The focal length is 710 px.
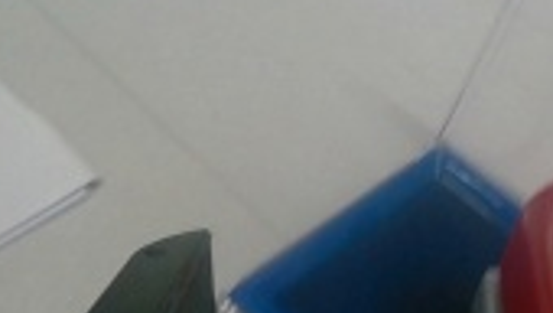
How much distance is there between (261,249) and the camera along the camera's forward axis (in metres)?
0.213

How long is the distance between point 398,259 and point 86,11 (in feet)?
0.553

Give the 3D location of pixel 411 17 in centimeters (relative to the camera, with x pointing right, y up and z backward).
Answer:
(5.5, 5.5, -28.8)

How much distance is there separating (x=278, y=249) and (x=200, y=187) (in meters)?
0.035

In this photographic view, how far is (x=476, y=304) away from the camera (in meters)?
0.177

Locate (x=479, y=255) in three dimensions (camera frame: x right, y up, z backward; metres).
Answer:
(0.057, -0.028, -0.192)

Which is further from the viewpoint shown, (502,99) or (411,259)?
(502,99)

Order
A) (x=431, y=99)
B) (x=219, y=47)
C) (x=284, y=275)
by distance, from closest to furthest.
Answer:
(x=284, y=275)
(x=431, y=99)
(x=219, y=47)

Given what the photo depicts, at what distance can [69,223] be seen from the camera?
0.221 meters

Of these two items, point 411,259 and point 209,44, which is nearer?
point 411,259

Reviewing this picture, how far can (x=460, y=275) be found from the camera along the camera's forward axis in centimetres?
18.8

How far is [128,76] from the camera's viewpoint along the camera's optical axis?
266 millimetres

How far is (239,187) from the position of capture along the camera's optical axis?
22.9 cm

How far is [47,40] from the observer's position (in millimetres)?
279

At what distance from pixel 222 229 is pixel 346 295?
0.051m

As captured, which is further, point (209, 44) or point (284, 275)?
point (209, 44)

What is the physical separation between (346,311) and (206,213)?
6.2 cm

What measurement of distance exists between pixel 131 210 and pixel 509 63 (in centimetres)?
15.1

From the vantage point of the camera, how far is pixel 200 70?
267 millimetres

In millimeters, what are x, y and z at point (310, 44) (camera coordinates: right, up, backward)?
(14, 42, -278)

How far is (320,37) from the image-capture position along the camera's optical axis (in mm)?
280

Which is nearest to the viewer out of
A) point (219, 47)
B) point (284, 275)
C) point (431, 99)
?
point (284, 275)

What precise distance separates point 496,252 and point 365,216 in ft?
0.125
